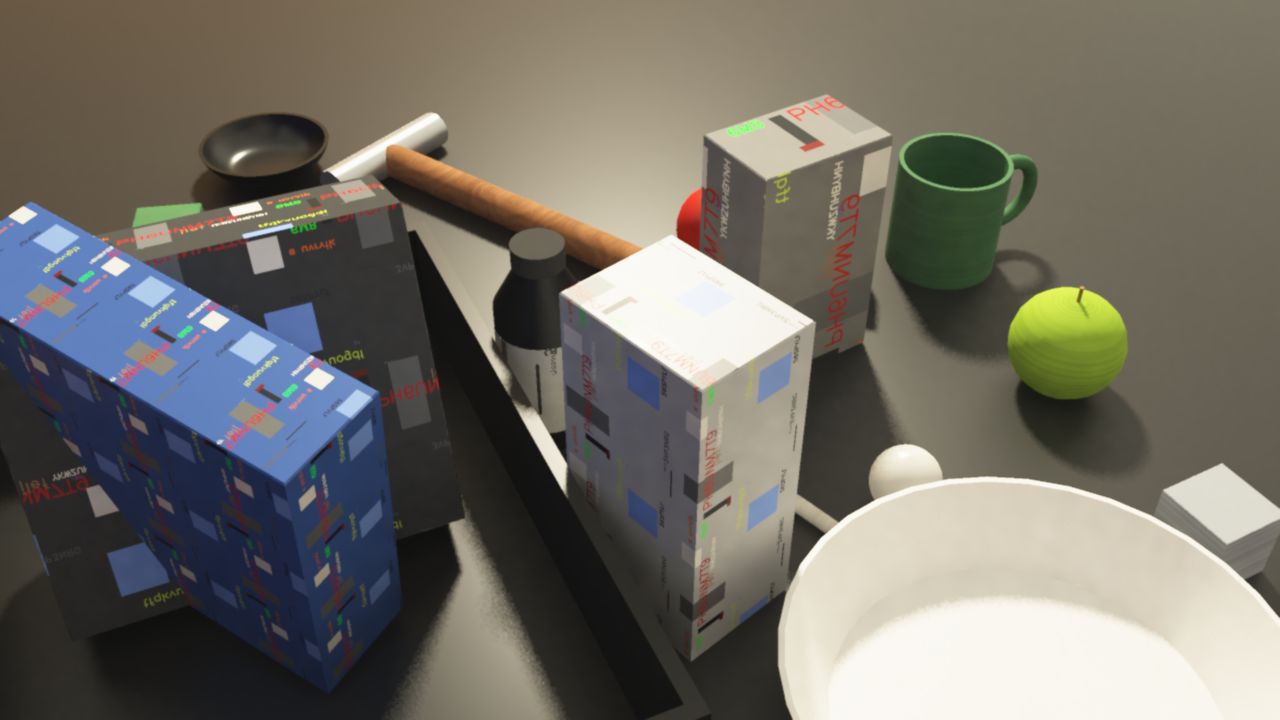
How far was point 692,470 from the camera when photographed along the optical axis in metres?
0.555

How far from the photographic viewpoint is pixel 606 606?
60.4 centimetres

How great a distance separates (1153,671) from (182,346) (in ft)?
1.566

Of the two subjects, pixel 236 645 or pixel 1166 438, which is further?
pixel 1166 438

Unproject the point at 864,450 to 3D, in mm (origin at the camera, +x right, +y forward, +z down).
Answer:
(132, 753, 53)

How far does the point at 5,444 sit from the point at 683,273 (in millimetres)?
314

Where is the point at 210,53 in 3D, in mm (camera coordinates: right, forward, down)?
(-385, 1149, -274)

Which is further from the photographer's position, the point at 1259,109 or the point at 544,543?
the point at 1259,109

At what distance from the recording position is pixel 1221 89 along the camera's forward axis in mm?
1099

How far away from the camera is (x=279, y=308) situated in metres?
0.604

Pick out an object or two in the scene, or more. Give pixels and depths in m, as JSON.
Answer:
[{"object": "box", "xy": [210, 443], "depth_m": 0.501}, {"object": "block", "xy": [1223, 518], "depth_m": 0.653}]

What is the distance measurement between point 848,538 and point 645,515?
0.369 ft

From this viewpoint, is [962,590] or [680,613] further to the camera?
[962,590]

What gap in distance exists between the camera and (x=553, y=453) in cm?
64.3

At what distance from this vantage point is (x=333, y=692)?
61.8cm

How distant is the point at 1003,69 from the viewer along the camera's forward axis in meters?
1.127

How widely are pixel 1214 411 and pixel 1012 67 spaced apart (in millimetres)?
454

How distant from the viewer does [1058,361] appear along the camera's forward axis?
0.751 m
